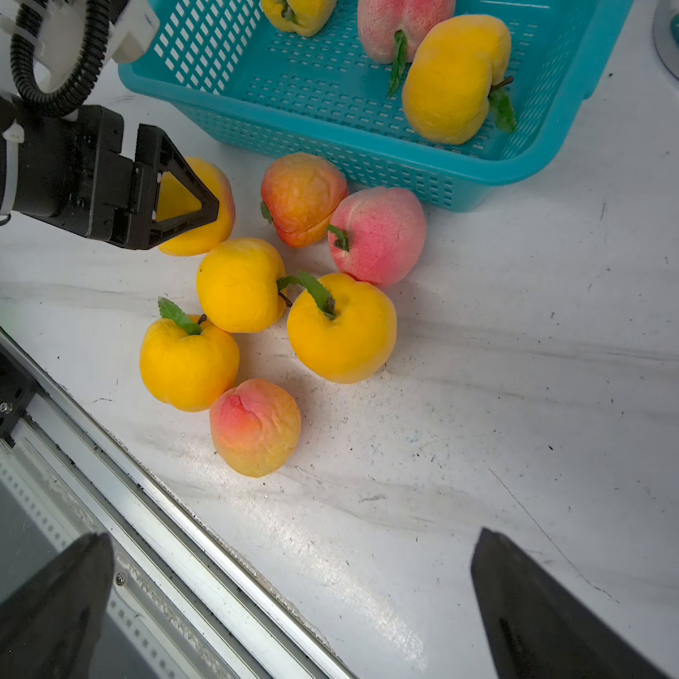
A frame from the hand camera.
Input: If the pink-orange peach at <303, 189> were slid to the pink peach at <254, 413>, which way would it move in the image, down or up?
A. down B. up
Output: A
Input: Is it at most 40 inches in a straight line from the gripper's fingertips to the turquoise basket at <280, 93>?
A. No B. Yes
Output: B
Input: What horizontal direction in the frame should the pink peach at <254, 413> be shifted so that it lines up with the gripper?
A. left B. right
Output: B
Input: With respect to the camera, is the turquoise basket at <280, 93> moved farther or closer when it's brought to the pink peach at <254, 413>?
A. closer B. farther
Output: A
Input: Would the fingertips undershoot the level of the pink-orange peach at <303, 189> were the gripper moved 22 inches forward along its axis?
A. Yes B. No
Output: B
